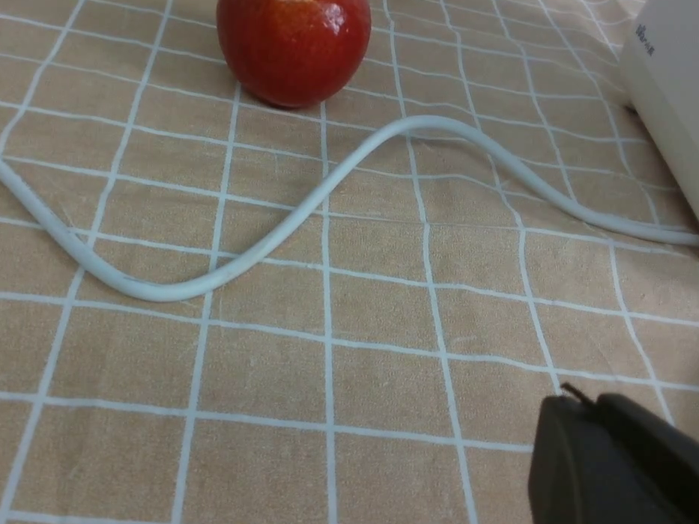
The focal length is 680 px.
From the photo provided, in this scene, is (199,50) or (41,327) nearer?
(41,327)

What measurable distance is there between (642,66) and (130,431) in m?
0.395

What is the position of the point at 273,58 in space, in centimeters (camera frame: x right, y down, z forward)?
(-3.7, -9.8, 32.8)

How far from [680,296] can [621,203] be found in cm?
6.8

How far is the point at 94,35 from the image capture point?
0.350 m

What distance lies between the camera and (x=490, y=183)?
36.5 cm

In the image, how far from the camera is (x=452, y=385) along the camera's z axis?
261 mm

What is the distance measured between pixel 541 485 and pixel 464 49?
1.359 feet

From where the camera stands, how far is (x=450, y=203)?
34.3cm

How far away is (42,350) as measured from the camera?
214 mm

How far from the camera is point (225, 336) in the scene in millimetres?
242

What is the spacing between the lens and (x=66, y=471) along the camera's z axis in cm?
19.0

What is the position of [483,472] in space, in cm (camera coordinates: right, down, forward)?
(4.7, 7.4, 23.8)

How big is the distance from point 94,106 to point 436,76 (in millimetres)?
220

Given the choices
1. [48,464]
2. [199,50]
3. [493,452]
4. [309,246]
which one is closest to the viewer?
[48,464]

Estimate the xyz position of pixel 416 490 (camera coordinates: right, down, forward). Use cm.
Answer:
(2.2, 7.6, 22.4)

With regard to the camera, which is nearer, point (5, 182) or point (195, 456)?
point (195, 456)

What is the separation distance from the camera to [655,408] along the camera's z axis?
11.19 inches

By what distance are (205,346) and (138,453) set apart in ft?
0.154

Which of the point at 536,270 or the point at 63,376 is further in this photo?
the point at 536,270

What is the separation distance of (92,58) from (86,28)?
28mm

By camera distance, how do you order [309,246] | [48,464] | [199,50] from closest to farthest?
[48,464] → [309,246] → [199,50]

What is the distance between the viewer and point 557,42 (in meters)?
0.531
